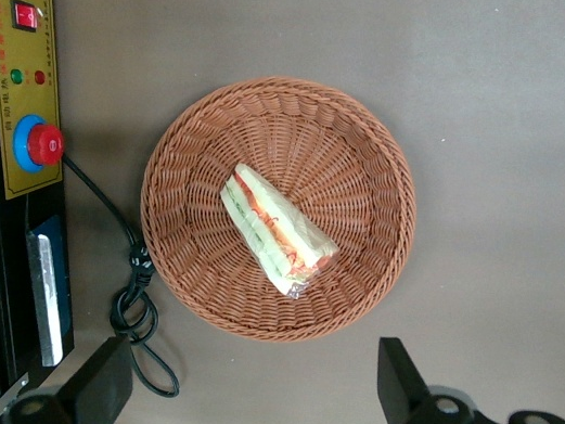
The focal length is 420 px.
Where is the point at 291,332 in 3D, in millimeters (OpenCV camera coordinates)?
(10, 139, 485)

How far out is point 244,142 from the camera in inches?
18.49

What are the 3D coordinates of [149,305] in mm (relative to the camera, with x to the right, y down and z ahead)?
(-170, 119, 539)

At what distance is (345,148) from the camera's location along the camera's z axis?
473mm

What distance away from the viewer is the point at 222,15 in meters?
0.447

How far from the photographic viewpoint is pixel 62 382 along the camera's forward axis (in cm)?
59.4

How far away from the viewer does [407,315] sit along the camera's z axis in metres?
0.532

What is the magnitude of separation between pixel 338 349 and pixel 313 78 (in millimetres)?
342

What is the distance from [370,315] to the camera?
0.535 metres

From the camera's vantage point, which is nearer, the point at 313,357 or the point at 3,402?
the point at 3,402

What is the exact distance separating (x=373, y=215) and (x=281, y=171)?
0.388 ft

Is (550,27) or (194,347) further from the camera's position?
(194,347)

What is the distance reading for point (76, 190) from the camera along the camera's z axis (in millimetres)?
510

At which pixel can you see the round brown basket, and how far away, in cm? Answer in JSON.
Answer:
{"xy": [367, 150], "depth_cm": 45.0}

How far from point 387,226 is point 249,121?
7.54 inches

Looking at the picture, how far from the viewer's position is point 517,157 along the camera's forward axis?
46.9 cm

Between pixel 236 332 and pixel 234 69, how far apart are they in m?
0.297
